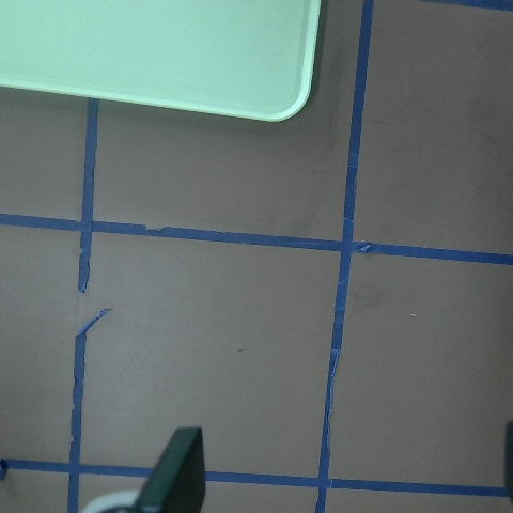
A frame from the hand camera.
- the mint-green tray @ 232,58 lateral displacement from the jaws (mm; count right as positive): -89
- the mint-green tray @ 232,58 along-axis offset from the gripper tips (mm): 311
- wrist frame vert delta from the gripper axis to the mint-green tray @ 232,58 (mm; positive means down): -208
